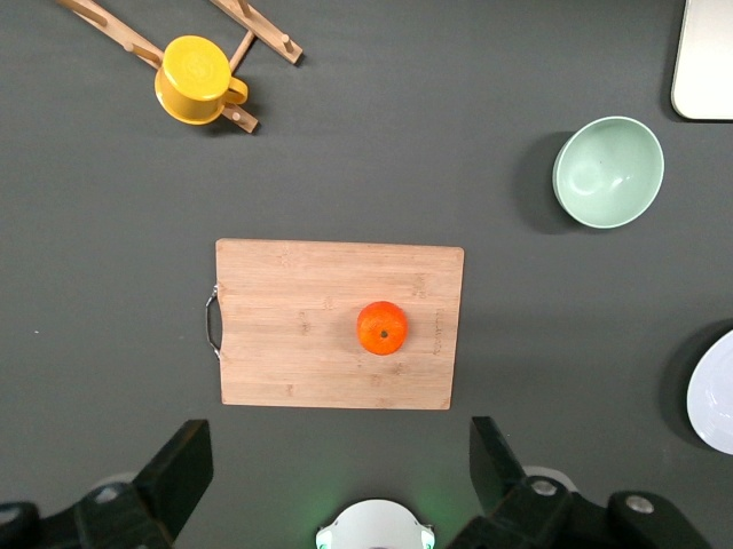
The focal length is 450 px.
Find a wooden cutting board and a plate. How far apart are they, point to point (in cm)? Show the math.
Wooden cutting board: pixel (293, 297), depth ≈ 60.6 cm
Plate: pixel (711, 383), depth ≈ 65.3 cm
Offset in the image plane ≈ 62.5 cm
Depth offset = 65.3 - 60.6 = 4.7 cm
Total distance = √(offset in the image plane² + depth offset²) = √(62.5² + 4.7²) = 62.7 cm
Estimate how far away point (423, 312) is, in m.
0.617
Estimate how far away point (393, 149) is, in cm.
57.9
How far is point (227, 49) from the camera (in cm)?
54.3
